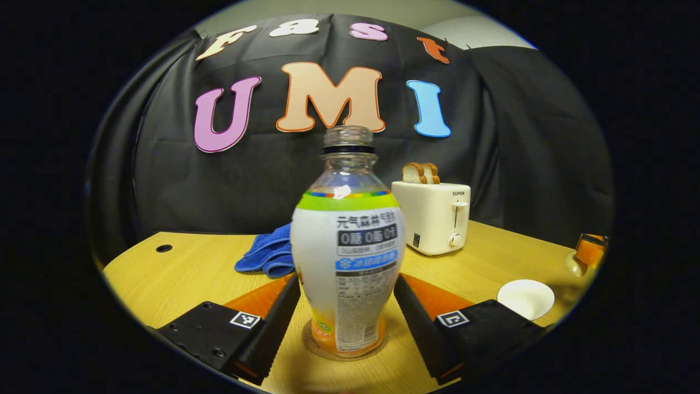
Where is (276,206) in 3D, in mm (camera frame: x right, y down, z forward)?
(-258, 38, 593)

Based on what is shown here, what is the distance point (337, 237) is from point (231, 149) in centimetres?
64.1

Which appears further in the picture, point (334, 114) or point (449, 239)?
point (334, 114)

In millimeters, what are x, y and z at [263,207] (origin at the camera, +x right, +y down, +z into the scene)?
(-307, 41, 582)

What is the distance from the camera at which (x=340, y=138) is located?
4.00 inches

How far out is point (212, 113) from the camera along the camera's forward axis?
474 millimetres

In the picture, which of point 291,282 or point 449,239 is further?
point 449,239

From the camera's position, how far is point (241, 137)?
0.519 meters

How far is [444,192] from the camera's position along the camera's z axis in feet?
1.118

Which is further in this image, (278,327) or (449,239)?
(449,239)

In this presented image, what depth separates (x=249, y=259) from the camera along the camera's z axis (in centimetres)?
28.8

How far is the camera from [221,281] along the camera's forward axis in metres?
0.224

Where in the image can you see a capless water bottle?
(348, 241)

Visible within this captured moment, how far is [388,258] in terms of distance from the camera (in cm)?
8.9

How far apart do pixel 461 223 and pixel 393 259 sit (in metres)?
0.354

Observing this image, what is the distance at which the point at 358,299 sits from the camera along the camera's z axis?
8.8 cm

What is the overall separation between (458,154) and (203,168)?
1050 millimetres

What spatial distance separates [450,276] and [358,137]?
31.8 cm

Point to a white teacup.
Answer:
(526, 298)

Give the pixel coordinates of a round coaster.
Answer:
(309, 343)
